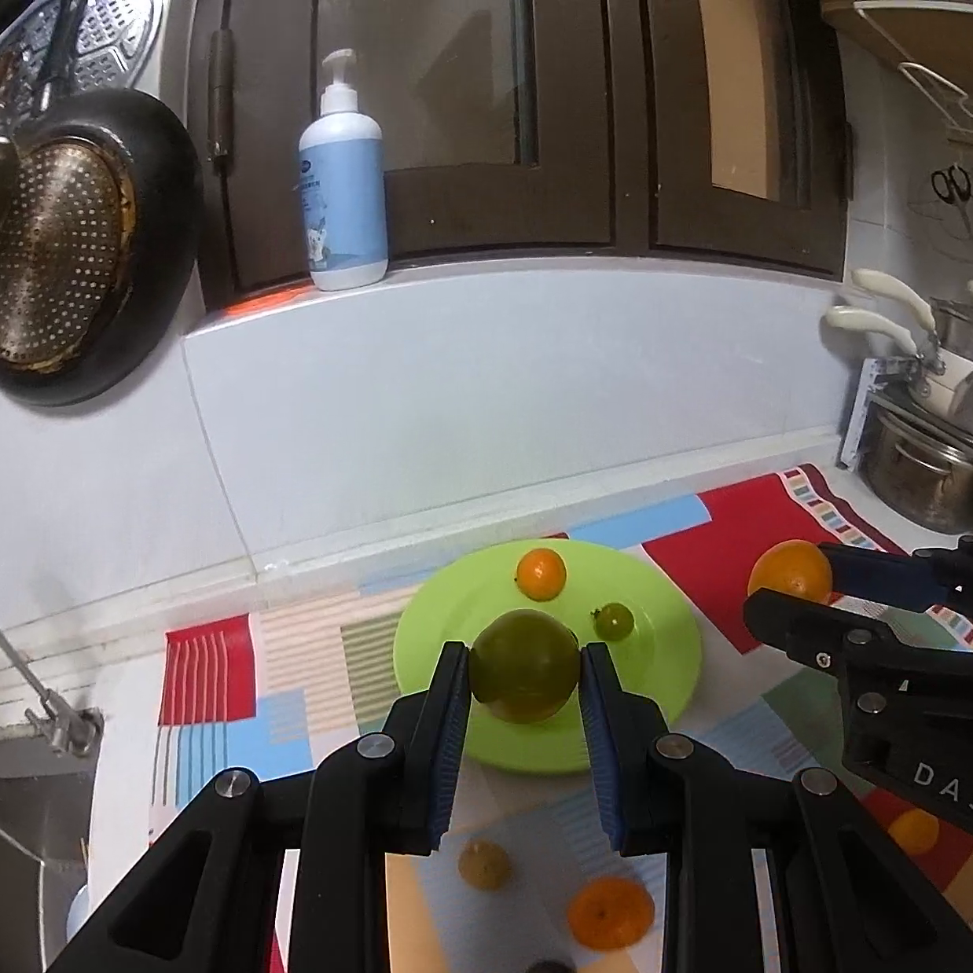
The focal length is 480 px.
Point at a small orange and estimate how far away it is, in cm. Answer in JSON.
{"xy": [540, 572], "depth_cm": 36.8}
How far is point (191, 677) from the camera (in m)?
0.31
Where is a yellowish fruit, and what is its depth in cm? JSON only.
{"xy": [483, 865], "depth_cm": 20.0}
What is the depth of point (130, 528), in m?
0.29
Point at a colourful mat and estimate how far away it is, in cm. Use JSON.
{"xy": [216, 677], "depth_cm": 31.4}
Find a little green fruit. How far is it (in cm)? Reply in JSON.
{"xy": [613, 622], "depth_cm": 33.6}
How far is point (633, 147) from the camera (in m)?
0.34
